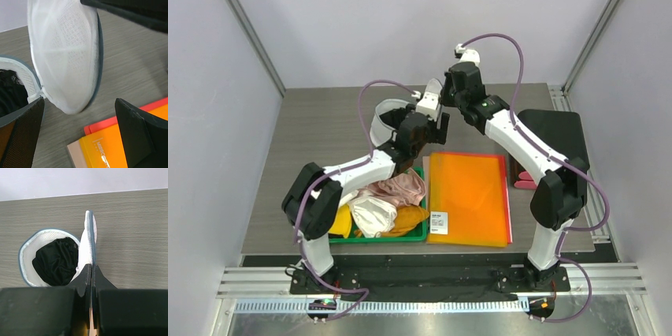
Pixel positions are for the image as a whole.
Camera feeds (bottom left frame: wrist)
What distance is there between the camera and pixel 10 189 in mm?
540

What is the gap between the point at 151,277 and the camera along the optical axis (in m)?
0.35

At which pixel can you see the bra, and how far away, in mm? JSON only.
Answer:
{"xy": [54, 260], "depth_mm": 396}

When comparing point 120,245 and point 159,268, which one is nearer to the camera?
point 159,268

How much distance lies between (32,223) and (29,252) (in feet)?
0.70

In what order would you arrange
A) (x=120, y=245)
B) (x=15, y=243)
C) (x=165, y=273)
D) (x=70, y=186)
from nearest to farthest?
(x=165, y=273) → (x=120, y=245) → (x=70, y=186) → (x=15, y=243)

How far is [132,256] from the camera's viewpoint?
1.239ft

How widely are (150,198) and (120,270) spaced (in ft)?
0.78

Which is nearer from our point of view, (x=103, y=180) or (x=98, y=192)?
(x=103, y=180)

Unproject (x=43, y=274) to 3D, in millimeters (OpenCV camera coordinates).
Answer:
(-109, 62, 385)

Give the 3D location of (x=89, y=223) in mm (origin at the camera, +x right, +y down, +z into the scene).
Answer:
(7, -34, 166)

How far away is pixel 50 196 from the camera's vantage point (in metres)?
0.54

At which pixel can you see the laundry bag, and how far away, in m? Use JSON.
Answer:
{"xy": [25, 252], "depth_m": 0.355}

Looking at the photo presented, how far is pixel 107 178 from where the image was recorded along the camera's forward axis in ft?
1.31

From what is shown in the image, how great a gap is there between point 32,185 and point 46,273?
0.32 m

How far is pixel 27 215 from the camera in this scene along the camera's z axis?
0.56 meters

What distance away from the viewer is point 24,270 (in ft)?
1.13

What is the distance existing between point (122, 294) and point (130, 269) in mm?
357

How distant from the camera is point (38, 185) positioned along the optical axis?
48.8 cm
